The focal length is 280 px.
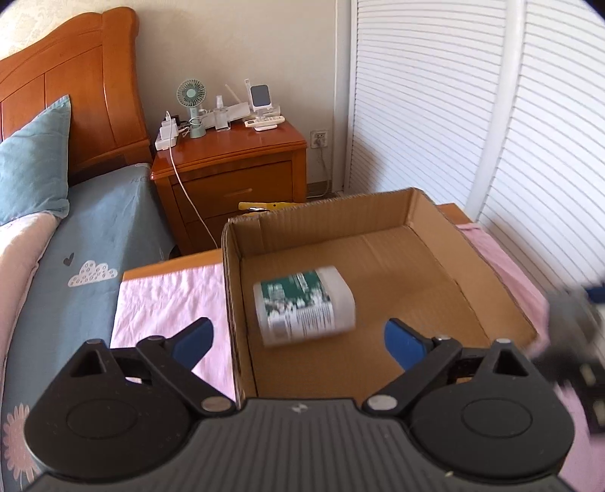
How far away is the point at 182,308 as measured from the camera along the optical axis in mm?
306

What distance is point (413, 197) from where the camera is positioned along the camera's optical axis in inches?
13.84

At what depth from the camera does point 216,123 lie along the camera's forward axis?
883mm

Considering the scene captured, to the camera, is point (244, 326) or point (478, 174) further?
point (478, 174)

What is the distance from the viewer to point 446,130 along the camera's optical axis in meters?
0.64

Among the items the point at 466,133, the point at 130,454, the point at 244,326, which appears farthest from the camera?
the point at 466,133

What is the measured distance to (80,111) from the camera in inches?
24.88

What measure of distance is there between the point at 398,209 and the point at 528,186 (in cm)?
34.8

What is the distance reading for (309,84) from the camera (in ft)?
3.41

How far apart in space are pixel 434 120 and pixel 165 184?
796 mm

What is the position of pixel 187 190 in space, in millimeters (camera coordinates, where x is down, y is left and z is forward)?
(-187, 329, 773)

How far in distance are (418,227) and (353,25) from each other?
100.4 centimetres

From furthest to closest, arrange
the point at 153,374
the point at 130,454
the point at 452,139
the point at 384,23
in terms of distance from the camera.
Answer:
the point at 384,23 → the point at 452,139 → the point at 153,374 → the point at 130,454

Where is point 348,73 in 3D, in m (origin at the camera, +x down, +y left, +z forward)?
(-0.770, -0.211, 1.015)

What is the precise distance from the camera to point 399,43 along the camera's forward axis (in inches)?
26.29

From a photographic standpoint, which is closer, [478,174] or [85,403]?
[85,403]

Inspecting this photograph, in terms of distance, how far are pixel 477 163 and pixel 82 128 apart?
1192mm

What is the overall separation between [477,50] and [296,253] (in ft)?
2.04

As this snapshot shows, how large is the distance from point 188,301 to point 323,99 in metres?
1.11

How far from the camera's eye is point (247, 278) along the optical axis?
322 millimetres

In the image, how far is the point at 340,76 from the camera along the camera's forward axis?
102.7 cm

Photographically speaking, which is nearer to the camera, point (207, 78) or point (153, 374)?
point (153, 374)

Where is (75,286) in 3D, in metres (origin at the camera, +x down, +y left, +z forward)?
(0.066, 0.451, 0.436)
